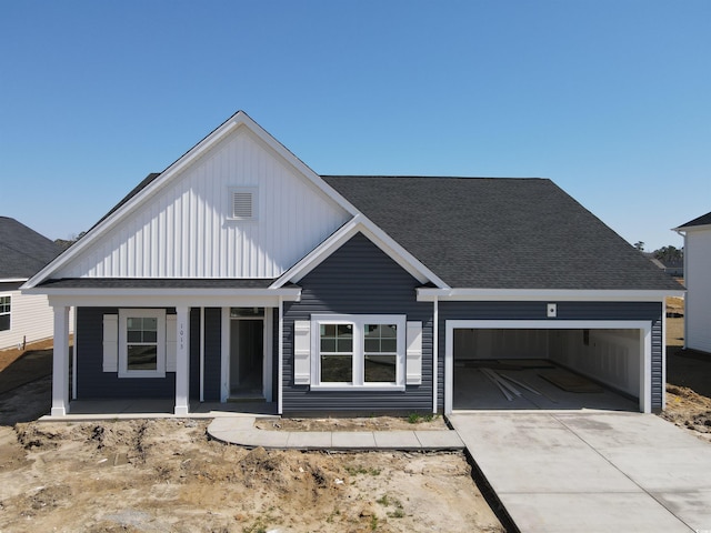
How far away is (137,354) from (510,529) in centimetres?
1090

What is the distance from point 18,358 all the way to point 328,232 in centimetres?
1644

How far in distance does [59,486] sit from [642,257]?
15310mm

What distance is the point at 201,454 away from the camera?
9781 millimetres

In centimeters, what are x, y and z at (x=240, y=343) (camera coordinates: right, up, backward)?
(-354, -238, -1435)

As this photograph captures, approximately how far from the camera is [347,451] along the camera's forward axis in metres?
9.99

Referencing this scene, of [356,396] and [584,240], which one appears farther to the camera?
[584,240]

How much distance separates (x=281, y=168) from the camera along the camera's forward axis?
1266cm

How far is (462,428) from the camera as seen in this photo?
445 inches

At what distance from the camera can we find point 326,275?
39.7ft

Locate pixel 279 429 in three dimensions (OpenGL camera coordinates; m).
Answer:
(-1.84, -3.94, -11.28)

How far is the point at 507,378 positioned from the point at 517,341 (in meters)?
3.87

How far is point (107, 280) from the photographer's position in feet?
40.6

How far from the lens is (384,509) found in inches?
300

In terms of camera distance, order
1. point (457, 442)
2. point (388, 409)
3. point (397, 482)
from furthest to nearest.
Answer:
point (388, 409), point (457, 442), point (397, 482)

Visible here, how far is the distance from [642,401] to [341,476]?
354 inches

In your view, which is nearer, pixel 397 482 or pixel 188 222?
pixel 397 482

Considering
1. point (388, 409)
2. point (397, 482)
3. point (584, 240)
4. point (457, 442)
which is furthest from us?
point (584, 240)

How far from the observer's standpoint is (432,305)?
1227 centimetres

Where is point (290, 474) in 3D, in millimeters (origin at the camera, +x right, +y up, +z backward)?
(-1216, -3898, -8727)

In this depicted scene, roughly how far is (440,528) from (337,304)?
6083 millimetres

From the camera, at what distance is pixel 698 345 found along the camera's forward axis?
21.7m
